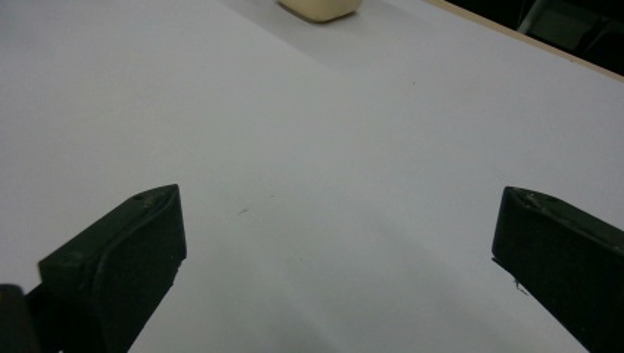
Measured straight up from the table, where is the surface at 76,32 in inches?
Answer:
0.0in
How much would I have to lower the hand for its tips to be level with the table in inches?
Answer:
2.5in
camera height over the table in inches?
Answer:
6.0in
